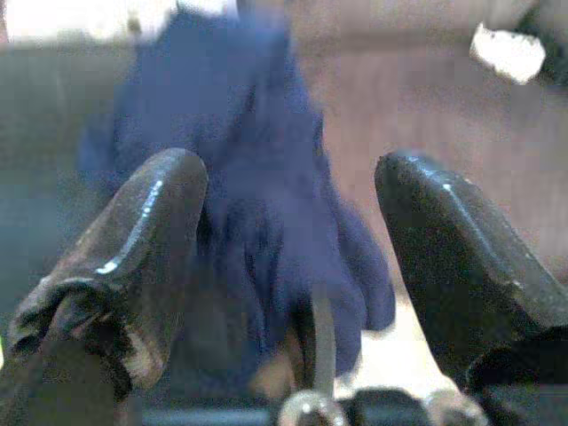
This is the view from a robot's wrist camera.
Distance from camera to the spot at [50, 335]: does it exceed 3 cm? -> Yes
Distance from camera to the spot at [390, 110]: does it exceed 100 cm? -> No
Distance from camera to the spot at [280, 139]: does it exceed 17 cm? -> Yes
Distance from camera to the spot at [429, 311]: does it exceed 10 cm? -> No
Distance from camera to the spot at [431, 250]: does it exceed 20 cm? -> No
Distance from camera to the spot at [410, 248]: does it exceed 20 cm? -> No
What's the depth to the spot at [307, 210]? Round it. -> 26 cm
